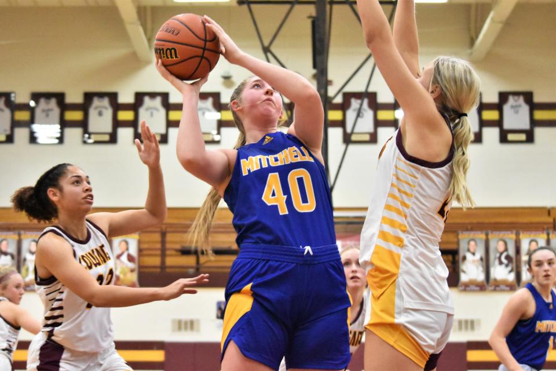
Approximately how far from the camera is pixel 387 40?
2.55 meters

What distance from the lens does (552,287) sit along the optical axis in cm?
569

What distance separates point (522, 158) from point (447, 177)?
36.7 feet

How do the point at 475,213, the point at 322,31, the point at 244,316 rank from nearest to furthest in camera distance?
1. the point at 244,316
2. the point at 322,31
3. the point at 475,213

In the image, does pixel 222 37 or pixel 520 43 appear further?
pixel 520 43

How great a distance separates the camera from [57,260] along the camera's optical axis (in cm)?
350

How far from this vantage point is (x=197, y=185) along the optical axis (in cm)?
1323

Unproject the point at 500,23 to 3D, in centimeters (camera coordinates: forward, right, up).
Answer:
(1262, 411, 300)

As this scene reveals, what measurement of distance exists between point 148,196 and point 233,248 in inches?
315

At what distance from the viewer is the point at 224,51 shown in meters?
2.99

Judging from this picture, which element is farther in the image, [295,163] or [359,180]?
[359,180]

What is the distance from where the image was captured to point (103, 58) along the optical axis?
13469 millimetres

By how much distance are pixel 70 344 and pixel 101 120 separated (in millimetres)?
10195

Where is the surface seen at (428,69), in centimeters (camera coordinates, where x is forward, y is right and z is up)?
(271, 60, 46)

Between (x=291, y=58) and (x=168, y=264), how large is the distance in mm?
4644

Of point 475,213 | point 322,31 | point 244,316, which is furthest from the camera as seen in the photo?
point 475,213

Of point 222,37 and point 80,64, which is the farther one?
point 80,64

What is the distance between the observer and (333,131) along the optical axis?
13.2 meters

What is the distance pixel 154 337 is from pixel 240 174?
8.80 meters

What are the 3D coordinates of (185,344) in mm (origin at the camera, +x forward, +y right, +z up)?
(10680, -1446, -2489)

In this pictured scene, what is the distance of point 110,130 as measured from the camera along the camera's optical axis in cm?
1330

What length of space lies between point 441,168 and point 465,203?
172 mm

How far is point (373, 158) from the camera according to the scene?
1312 cm
